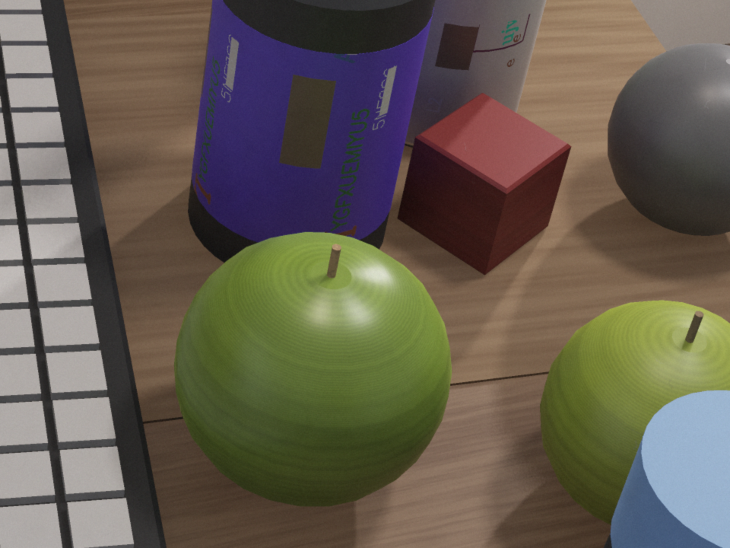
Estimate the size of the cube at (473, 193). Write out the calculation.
Physical span ≈ 5.2 cm
Endpoints: (442, 247), (521, 115)
Span in the image = √((521 − 442)² + (247 − 115)²) = 154 px
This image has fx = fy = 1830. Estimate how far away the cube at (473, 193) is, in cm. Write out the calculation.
Depth = focal length × physical span ÷ span in the image = 1830 × 5.2 ÷ 154 = 61.8 cm
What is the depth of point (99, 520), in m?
0.49
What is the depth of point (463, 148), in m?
0.60
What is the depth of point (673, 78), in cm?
61.4
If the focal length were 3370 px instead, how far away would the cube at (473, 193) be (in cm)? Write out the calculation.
Depth = focal length × physical span ÷ span in the image = 3370 × 5.2 ÷ 154 = 113.8 cm
